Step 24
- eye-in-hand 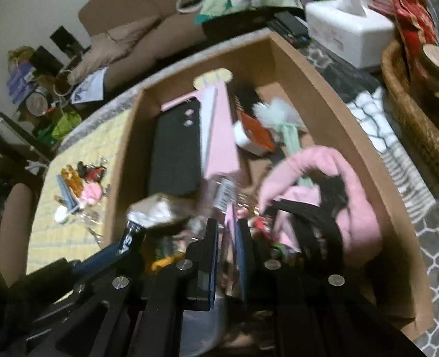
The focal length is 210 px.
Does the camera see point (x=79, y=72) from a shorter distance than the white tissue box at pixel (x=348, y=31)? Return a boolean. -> false
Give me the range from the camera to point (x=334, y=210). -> 13.4 cm
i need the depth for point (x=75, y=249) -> 30.4 cm
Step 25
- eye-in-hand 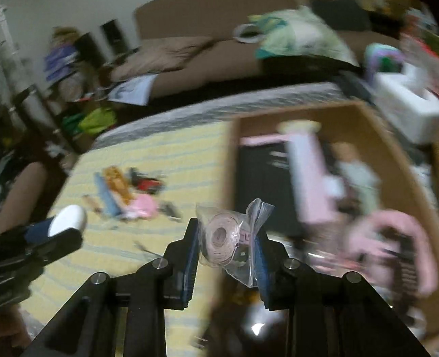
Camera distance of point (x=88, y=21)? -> 119.0 cm
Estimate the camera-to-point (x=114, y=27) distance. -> 123.5 cm
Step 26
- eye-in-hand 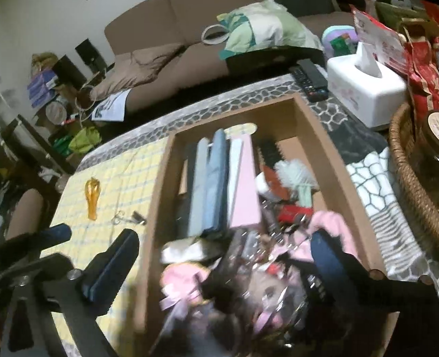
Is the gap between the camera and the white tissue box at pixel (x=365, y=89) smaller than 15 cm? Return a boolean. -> false
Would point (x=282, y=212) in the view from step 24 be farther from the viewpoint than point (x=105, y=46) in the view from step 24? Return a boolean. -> false
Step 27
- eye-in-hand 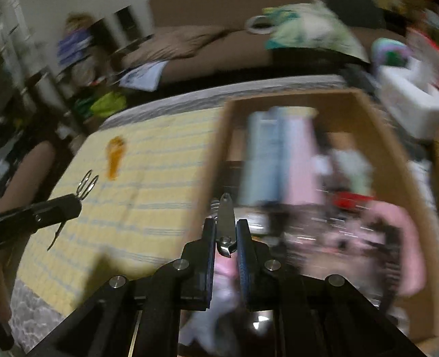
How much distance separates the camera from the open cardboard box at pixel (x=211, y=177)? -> 22.3 cm
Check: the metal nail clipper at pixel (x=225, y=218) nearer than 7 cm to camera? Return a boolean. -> false
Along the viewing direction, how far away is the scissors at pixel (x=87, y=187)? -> 42.6 cm
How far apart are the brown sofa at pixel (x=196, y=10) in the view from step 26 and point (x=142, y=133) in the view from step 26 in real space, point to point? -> 114.4 cm
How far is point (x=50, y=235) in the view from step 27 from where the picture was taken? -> 35.4 cm
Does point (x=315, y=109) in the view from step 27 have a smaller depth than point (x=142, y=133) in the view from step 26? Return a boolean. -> true
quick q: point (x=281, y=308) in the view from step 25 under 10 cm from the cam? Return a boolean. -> true
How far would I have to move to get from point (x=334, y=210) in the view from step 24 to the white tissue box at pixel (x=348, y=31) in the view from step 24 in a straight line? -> 27.0 cm
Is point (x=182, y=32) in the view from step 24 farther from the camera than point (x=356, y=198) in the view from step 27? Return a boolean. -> true
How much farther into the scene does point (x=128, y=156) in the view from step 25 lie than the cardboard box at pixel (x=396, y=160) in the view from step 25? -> 31.4 cm
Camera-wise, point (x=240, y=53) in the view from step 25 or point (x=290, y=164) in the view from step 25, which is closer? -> point (x=290, y=164) in the view from step 25
